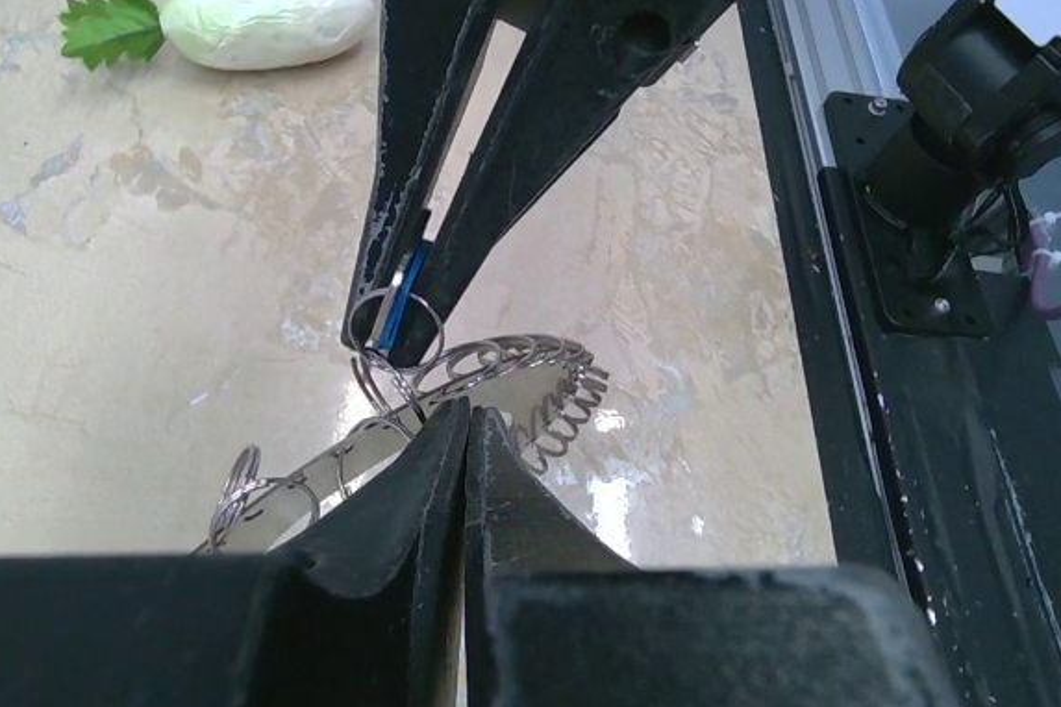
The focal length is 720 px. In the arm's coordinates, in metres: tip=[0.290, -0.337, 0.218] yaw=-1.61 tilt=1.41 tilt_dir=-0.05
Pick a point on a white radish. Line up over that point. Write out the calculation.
White radish: at (289, 23)
Spot straight below the gripper: (442, 602)
Offset right in the picture ~ -0.111 m
Offset up in the picture ~ 0.325 m
Picture right, in the arm's axes = (cos(yaw), sin(yaw)) = (cos(-1.61), sin(-1.61)) = (-0.039, -0.999)
Picture up, in the arm's axes = (-sin(yaw), cos(yaw)) = (0.999, -0.039)
Move = offset right * picture right + offset up * picture up = -0.111 * (-0.039, -0.999) + 0.325 * (0.999, -0.039) = (0.329, 0.098) m
Goal = tip + move = (0.290, -0.337) + (0.329, 0.098) = (0.619, -0.239) m
Distance to move = sqrt(0.329**2 + 0.098**2) = 0.343 m
Lined up to begin with (within 0.02 m)? 0.343 >= 0.02, so no
